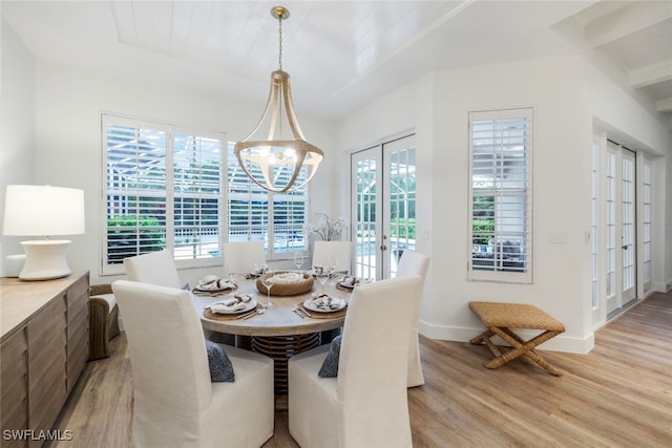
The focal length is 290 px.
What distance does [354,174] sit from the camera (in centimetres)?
455

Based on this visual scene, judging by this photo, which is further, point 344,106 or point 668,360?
point 344,106

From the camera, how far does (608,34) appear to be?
2.56 m

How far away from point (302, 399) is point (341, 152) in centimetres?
373

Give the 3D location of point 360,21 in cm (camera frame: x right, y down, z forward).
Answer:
(20, -161, 227)

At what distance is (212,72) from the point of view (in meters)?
3.11

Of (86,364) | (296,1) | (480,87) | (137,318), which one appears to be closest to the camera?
(137,318)

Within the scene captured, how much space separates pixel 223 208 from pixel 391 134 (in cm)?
239

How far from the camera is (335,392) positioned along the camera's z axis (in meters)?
1.39

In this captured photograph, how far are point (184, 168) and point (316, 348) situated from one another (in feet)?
9.44

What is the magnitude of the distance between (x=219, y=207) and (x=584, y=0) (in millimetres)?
3966

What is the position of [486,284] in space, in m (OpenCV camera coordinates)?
(1.54, 0.62, 2.92)

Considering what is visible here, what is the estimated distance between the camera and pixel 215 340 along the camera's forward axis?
7.39 feet

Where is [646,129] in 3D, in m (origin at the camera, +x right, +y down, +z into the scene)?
(4.26, -1.30, 3.93)

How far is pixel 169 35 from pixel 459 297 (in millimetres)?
3657

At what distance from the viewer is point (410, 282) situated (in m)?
1.38

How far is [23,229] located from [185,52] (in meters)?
1.98

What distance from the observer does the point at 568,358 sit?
261 cm

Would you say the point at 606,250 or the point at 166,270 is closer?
the point at 166,270

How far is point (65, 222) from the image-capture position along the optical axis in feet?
6.71

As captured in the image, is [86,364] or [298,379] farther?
[86,364]

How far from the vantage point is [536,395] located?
2.07 meters

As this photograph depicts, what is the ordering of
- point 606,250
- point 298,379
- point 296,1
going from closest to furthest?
point 298,379, point 296,1, point 606,250
